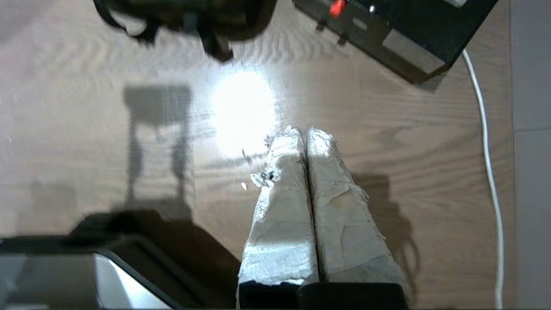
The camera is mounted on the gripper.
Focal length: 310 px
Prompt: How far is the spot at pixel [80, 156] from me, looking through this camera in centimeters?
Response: 60.9 centimetres

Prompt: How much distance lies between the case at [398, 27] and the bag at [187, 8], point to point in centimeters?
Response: 31.2 centimetres

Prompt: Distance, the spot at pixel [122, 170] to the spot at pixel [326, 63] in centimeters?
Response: 45.2 centimetres

